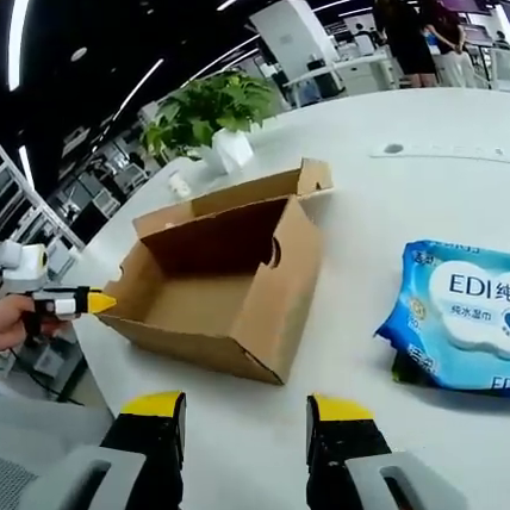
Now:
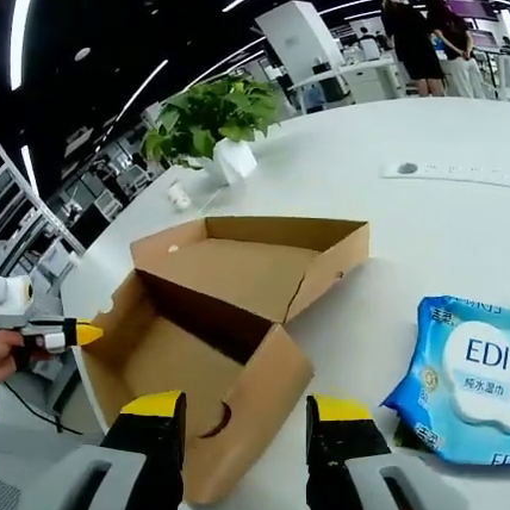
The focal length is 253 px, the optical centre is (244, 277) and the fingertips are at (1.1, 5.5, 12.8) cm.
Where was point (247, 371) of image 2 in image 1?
[249, 307]
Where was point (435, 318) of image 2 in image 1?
[418, 261]
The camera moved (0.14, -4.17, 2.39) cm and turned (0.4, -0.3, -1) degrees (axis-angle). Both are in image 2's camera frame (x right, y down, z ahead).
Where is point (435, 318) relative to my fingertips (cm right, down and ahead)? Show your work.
Match in image 1: (418, 261)
Lens distortion: too large to triangulate
Depth by eye ≈ 15.2 cm
Right of the camera ≈ 14.7 cm
Down from the camera ≈ 3.2 cm
From the fingertips = (right, down, depth) − fingertips = (14.7, 3.2, 15.2) − (1.1, 5.5, 12.8) = (13.6, -2.3, 2.4) cm
Between the fingers? no
